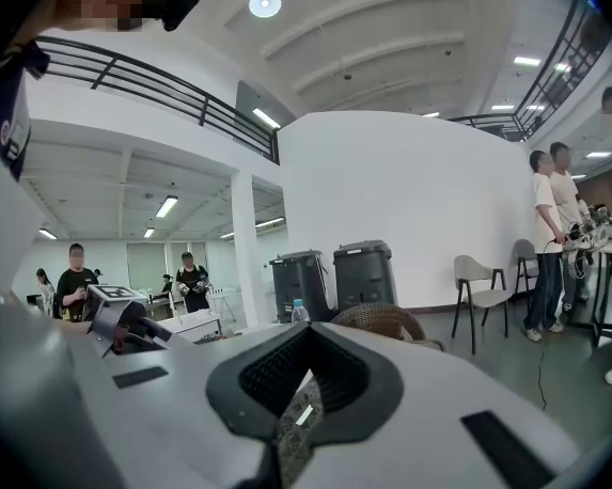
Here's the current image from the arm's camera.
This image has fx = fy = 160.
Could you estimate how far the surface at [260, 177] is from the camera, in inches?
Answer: The surface at [260, 177] sits about 90.0 inches away.
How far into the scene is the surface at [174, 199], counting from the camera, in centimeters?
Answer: 212.4 centimeters, roughly.
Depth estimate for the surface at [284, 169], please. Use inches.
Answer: I'd estimate 107.2 inches.
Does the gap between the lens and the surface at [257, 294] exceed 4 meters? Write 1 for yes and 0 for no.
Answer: 0
